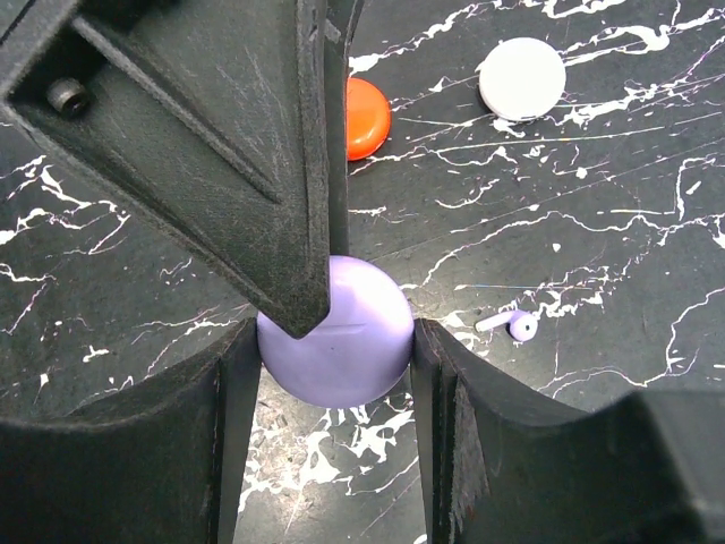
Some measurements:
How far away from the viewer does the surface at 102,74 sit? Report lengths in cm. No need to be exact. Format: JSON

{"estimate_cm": 9}

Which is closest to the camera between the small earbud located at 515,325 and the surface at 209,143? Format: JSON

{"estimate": "surface at 209,143"}

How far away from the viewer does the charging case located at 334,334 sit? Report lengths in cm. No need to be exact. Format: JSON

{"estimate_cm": 13}

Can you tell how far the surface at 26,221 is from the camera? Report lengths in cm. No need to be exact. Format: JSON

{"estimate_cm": 28}

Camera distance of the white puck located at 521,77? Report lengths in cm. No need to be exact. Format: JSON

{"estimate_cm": 26}

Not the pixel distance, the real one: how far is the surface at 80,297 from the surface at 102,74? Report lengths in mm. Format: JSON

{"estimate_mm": 227}

